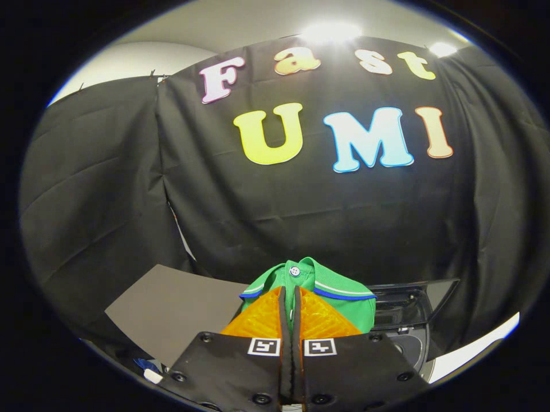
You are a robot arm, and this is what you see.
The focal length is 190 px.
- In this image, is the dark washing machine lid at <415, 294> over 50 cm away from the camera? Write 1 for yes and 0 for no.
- 0
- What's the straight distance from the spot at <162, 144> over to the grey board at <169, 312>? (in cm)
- 96.8 cm
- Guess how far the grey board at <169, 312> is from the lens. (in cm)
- 29.8 cm.
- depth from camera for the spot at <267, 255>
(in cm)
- Looks like 101.6 cm.
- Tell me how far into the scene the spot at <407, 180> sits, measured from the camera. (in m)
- Approximately 0.698 m.
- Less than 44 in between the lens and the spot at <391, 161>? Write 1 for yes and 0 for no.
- 1
